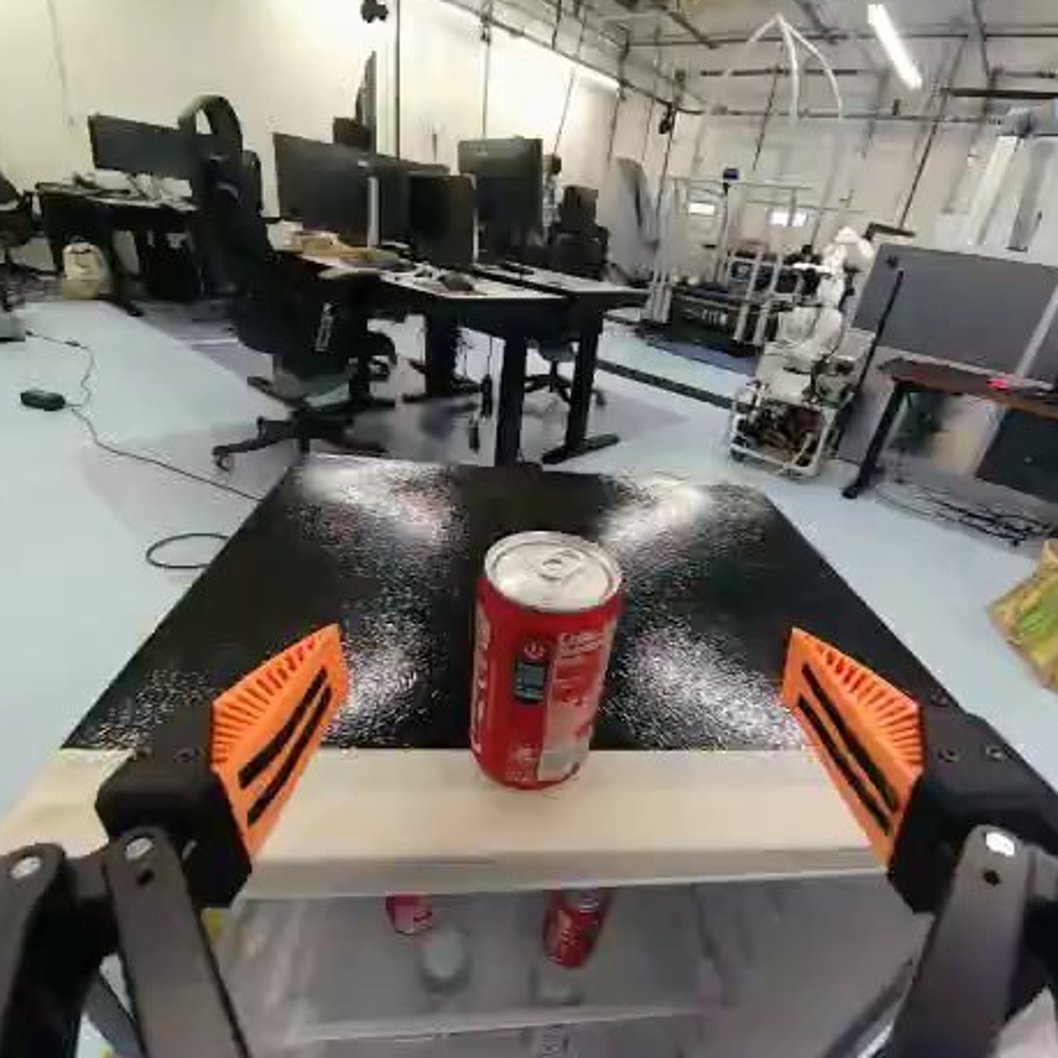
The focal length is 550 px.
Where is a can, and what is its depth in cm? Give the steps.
Location: (576, 918)
Opposite edges: (544, 928), (601, 928)
Span in the image = 601 - 544 = 57 px
Actual span ≈ 5.4 cm
Distance from the camera = focal length × actual span / span in the image = 550 × 5.4 / 57 = 52.1 cm
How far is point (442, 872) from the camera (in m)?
0.240
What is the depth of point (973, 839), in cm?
10.5
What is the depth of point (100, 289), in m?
4.380
